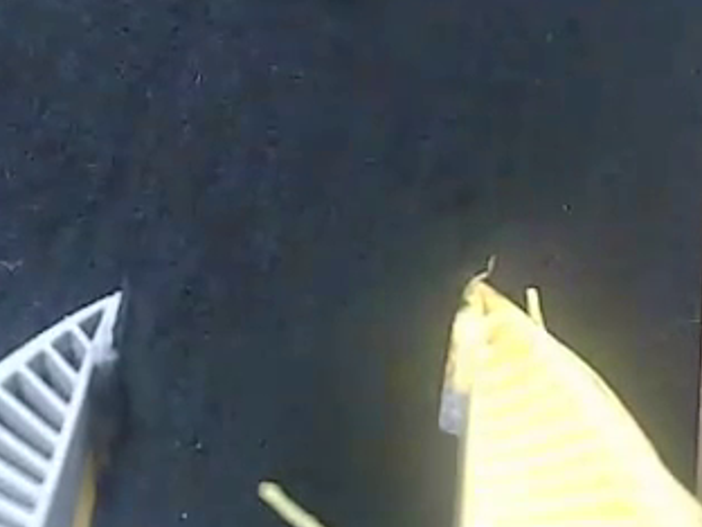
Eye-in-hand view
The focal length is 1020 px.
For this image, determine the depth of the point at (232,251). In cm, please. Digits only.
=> 21.1
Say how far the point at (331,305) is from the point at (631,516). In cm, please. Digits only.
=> 11.7
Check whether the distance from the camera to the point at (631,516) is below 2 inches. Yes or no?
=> no
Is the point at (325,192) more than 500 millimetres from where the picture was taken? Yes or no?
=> no
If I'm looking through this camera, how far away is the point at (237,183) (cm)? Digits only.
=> 21.9
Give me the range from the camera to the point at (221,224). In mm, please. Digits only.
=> 214
